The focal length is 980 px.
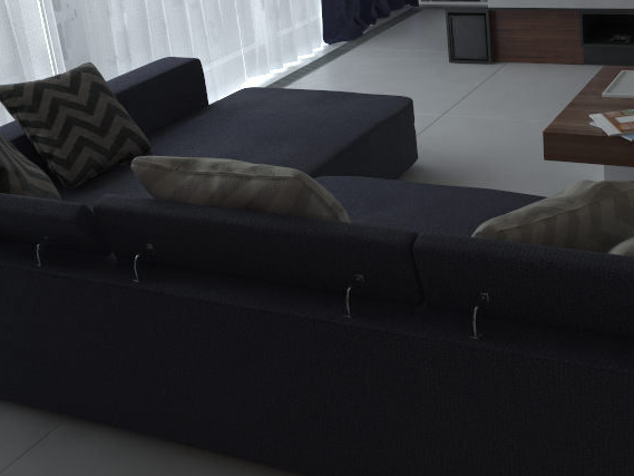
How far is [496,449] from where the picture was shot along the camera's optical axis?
1.95 m

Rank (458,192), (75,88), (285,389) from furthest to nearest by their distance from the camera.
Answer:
(75,88) → (458,192) → (285,389)

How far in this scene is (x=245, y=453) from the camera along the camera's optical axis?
2.32 meters

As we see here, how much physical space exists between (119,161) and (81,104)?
23cm

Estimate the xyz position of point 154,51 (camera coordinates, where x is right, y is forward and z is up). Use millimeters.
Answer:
(-774, 4682, 886)

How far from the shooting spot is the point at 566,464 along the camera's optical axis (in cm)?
188

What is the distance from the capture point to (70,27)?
4.48 m

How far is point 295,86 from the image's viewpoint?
5.26 m

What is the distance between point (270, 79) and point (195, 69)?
1.50 meters

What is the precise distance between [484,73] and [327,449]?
10.8 feet

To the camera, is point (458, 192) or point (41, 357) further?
point (458, 192)

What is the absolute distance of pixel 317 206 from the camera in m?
2.15

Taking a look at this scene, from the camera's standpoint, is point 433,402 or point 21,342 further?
point 21,342

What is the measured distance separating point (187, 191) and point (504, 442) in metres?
0.88

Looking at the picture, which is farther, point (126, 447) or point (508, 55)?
point (508, 55)

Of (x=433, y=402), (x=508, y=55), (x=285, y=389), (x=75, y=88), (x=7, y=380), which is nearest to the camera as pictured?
(x=433, y=402)

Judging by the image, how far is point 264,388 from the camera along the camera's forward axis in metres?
2.20

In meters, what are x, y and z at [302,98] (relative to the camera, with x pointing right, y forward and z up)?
(-0.06, 3.94, 0.56)

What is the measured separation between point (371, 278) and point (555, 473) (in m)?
0.52

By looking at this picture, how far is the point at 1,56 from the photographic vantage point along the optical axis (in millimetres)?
3970

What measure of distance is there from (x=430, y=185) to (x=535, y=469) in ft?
4.03

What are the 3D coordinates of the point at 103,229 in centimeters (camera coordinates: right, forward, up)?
(-50, 237, 2)

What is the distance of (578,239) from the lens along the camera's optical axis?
196cm
